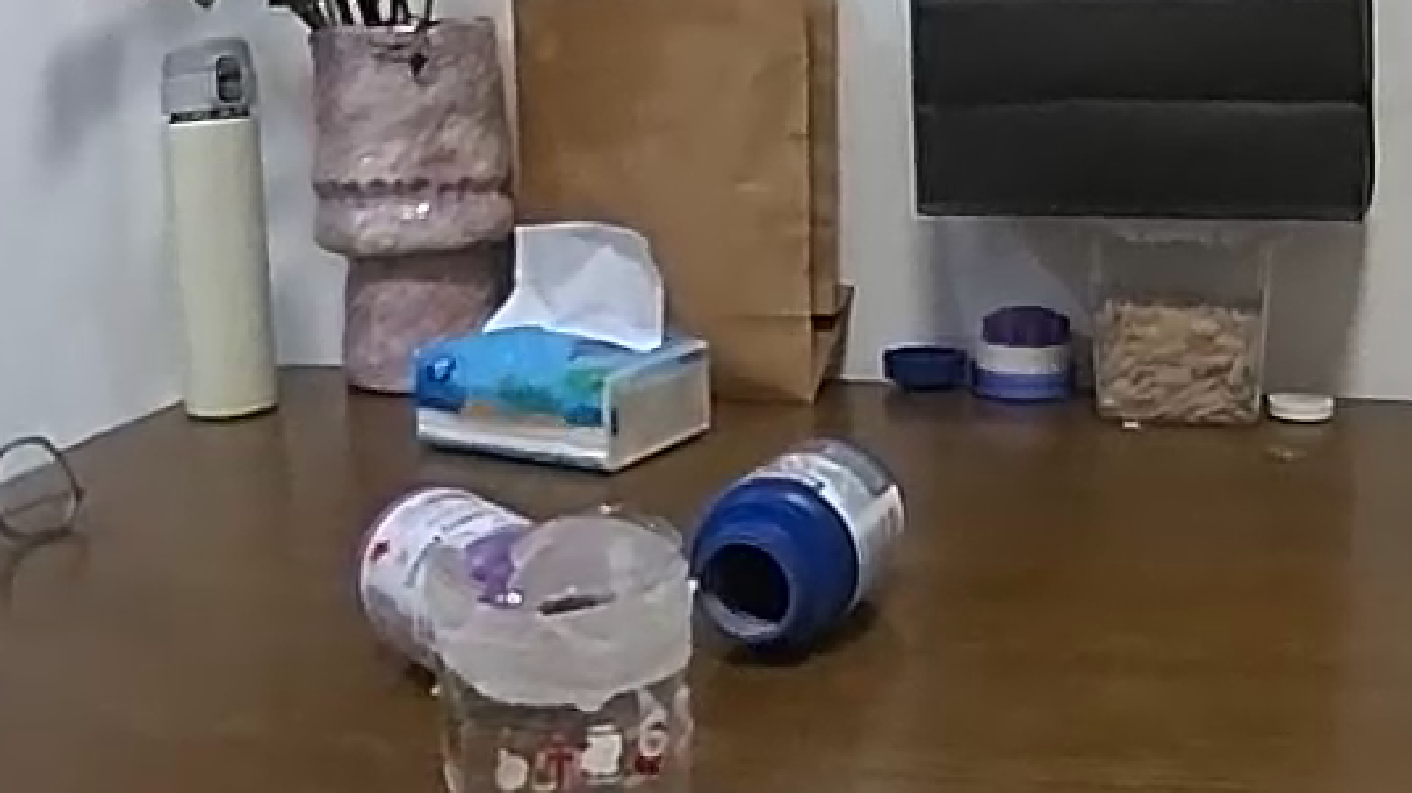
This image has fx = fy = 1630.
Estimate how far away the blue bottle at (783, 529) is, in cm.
58.1
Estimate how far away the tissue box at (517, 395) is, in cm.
89.5
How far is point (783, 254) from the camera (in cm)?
98.0
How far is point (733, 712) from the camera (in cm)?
54.2
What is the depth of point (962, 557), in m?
0.70
